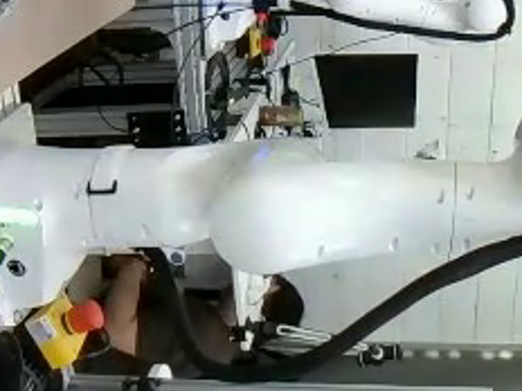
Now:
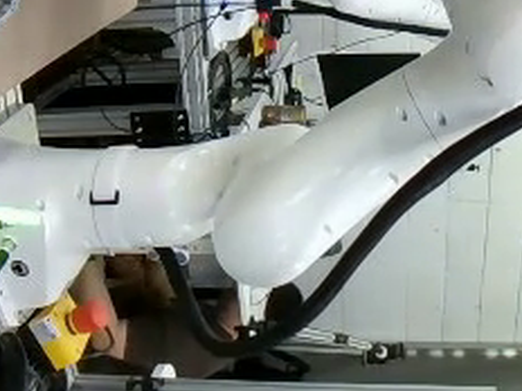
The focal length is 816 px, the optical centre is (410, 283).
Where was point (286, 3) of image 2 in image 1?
[284, 4]
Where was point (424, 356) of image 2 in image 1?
[420, 357]
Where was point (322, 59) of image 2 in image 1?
[320, 60]
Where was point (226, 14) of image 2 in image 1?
[223, 14]
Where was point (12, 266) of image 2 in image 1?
[9, 265]
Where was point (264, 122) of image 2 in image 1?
[261, 123]
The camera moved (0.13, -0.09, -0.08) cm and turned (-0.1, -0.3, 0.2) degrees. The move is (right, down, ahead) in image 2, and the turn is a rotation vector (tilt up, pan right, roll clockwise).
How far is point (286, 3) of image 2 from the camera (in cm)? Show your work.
Same point in image 1: (284, 4)
Lens distortion: too large to triangulate
Estimated depth ≈ 193.6 cm
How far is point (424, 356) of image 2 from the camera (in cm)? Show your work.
Same point in image 1: (420, 357)
Lens distortion: small
Corrected for the turn = (420, 357) rotated by (0.1, 0.3, -0.2) degrees = (425, 356)
Shift in x = 425 − 424 = 1 px, too small to triangulate
Estimated depth ≈ 420.3 cm
